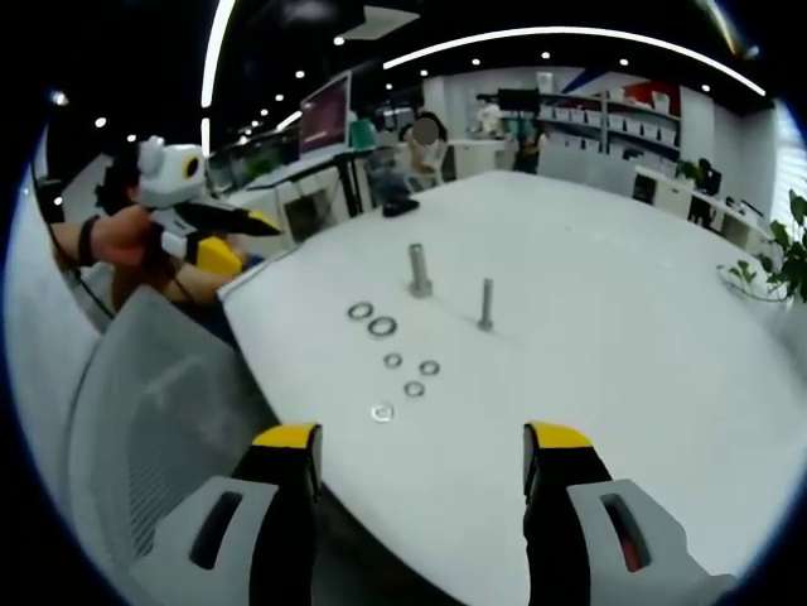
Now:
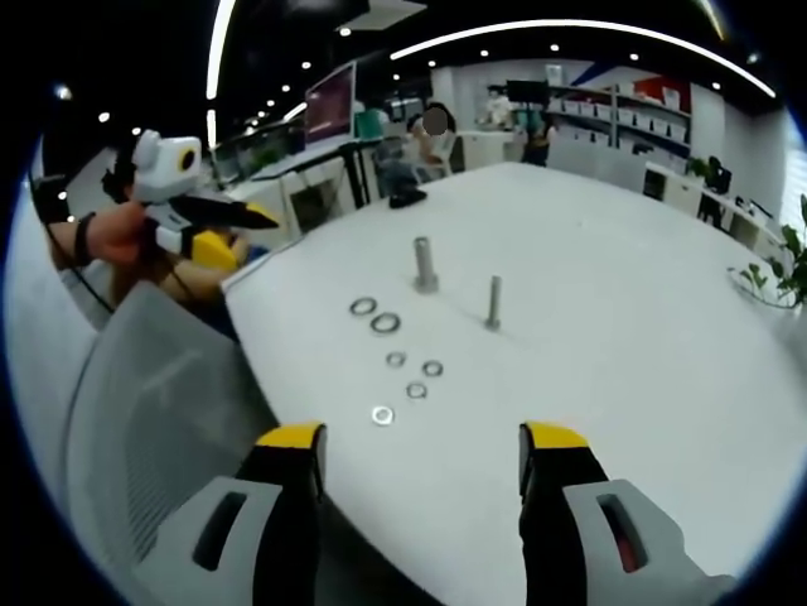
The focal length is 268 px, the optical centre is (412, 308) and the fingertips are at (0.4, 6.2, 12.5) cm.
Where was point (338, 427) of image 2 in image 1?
[335, 426]
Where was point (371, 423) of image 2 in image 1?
[370, 421]
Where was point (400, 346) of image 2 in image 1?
[397, 348]
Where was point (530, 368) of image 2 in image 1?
[523, 366]
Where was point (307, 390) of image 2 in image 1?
[306, 393]
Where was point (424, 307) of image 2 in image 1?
[419, 311]
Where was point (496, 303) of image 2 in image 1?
[488, 304]
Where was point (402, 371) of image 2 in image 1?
[400, 371]
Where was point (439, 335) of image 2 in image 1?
[435, 337]
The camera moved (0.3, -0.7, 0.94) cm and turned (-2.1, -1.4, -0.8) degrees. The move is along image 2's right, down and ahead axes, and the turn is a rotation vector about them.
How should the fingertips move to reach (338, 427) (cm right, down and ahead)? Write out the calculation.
Same point in image 1: (335, 426)
Lens distortion: small
With the camera's turn undone = (335, 426) rotated by (2.1, 1.4, 0.8) degrees = (342, 413)
Shift in y = 413 - 427 = -14 px
Pixels from centre = 413 - 308 = 105 px
Depth = (focal length · move down - pixels from centre · move ahead) / shift = (268 · (-0.7) - 105 · 0.94) / (-14) = (-187.6 - 98.7) / (-14) = -286.3 / (-14) = 20.4 cm
Right of the camera ≈ -6.3 cm
Down from the camera ≈ 10.0 cm
From the fingertips = (right, down, depth) - fingertips = (-6.3, 10.0, 20.4) - (0.4, 6.2, 12.5) = (-6.7, 3.8, 7.9) cm
Between the fingers? no
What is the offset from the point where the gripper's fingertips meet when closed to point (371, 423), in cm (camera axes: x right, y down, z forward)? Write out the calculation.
Same point in image 1: (370, 421)
Lens distortion: small
With the camera's turn undone = (370, 421) rotated by (2.1, 1.4, 0.8) degrees = (376, 409)
Shift in y = 409 - 423 = -14 px
Pixels from centre = 409 - 308 = 101 px
Depth = (focal length · move down - pixels from centre · move ahead) / shift = (268 · (-0.7) - 101 · 0.94) / (-14) = (-187.6 - 94.94) / (-14) = -282.54 / (-14) = 20.2 cm
Right of the camera ≈ -3.4 cm
Down from the camera ≈ 9.3 cm
From the fingertips = (right, down, depth) - fingertips = (-3.4, 9.3, 20.2) - (0.4, 6.2, 12.5) = (-3.8, 3.1, 7.7) cm
Between the fingers? no
